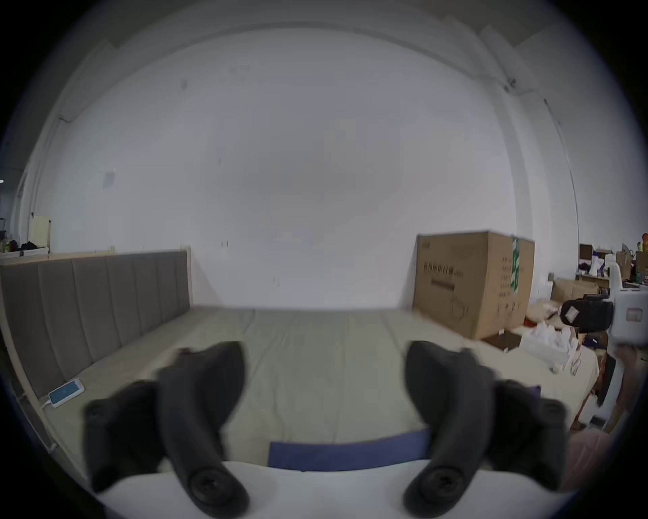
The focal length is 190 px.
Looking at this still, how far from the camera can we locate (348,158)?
44.66 inches

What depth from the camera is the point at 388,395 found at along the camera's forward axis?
1.347 feet

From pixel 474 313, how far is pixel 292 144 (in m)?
1.393

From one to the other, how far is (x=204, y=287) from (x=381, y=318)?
1.111 m

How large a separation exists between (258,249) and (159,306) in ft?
2.152

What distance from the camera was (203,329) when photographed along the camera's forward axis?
0.741 meters

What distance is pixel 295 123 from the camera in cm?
107.6

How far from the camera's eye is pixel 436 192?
3.956ft

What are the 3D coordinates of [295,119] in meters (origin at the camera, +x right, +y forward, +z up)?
(-0.198, 1.073, 0.957)

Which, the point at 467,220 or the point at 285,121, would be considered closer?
the point at 285,121

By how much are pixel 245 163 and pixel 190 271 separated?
78.4 cm

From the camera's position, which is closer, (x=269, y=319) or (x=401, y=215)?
(x=269, y=319)

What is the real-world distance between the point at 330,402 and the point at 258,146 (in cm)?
136.1

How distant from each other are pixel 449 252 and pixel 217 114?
1.799 m

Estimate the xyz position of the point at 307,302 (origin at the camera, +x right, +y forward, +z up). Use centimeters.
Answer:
(-10.5, 116.6, -26.1)

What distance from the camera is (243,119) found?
3.384 feet

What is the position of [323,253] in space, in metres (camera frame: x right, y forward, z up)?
(-0.007, 1.160, 0.041)

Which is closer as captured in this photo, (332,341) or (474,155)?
(332,341)

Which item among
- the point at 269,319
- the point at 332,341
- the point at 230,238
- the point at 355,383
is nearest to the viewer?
the point at 355,383

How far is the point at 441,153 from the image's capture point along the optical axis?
119.0 cm

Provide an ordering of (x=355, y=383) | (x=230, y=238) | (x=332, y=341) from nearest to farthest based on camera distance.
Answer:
(x=355, y=383), (x=332, y=341), (x=230, y=238)

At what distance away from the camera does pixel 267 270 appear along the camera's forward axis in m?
1.129

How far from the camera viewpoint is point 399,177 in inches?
46.39
